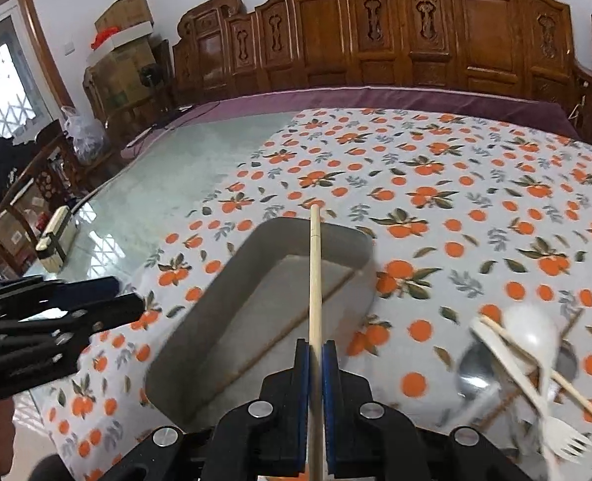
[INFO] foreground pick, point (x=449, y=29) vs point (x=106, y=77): Point (x=449, y=29).
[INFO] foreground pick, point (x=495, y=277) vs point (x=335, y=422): Point (x=335, y=422).
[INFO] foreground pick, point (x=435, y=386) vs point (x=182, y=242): Point (x=435, y=386).
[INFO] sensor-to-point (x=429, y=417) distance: 178 mm.
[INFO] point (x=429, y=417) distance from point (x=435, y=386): 25 mm.
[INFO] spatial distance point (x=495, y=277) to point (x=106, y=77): 2194 mm.
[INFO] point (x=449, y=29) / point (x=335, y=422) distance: 1312 mm.
